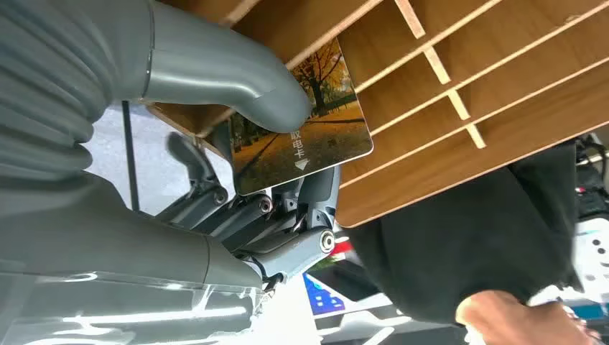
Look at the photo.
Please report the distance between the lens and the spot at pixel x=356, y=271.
104 cm.
